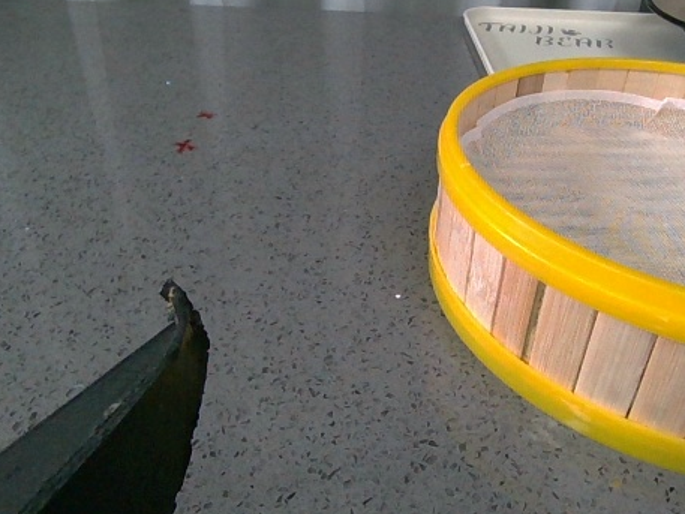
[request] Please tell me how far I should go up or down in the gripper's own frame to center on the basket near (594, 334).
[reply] down 5.6 centimetres
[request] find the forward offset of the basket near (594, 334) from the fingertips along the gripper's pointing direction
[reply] 6.3 centimetres
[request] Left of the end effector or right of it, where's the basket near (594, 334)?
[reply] right
